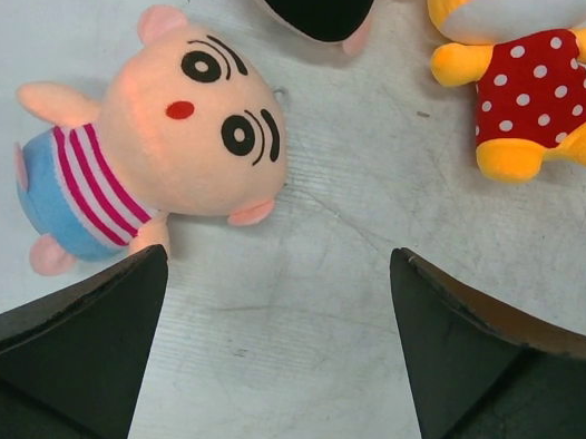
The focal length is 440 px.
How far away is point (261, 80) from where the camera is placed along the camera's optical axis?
266mm

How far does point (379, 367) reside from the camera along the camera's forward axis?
0.340m

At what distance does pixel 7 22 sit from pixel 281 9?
20.9cm

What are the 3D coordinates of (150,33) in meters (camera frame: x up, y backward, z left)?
(0.111, -0.257, 0.085)

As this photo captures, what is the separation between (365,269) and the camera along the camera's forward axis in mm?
338

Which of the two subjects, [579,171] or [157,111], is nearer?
[157,111]

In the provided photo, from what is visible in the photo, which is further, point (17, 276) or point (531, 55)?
point (17, 276)

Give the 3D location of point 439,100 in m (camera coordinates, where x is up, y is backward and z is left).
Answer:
(0.094, -0.342, -0.116)

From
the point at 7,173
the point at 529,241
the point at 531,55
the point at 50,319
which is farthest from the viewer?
the point at 529,241

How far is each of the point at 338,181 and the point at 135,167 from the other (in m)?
0.155

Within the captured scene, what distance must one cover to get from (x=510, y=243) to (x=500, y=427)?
1.016ft

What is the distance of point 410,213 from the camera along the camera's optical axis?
0.341 metres

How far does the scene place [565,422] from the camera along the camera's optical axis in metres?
0.058

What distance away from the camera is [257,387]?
333mm

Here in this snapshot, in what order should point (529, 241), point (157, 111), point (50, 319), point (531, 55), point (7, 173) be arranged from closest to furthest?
point (50, 319) → point (157, 111) → point (531, 55) → point (7, 173) → point (529, 241)

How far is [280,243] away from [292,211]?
26 millimetres

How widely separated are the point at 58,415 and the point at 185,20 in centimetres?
24.0

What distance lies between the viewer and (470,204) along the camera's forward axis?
0.344m

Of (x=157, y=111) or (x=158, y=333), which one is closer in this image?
(x=157, y=111)

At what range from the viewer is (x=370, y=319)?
33.9 cm

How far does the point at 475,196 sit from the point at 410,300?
250 mm

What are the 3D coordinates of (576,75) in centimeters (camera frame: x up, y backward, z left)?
(9.5, -28.2, -18.7)

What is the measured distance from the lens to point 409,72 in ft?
1.114
